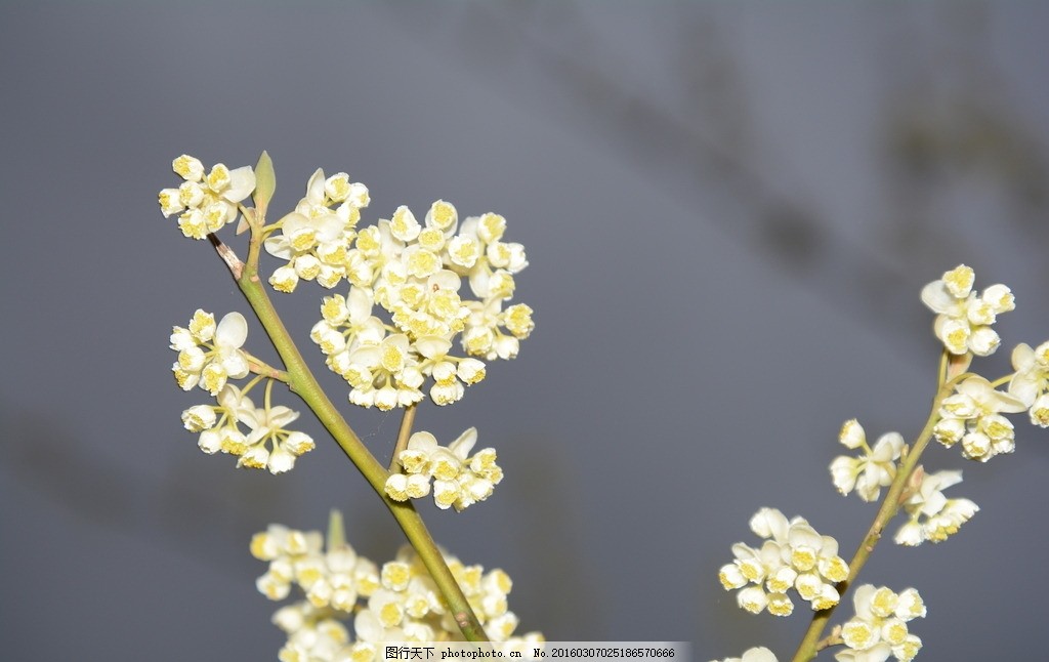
The width across the blooming flower sprig at pixel [424, 307] works out to 3 cm.
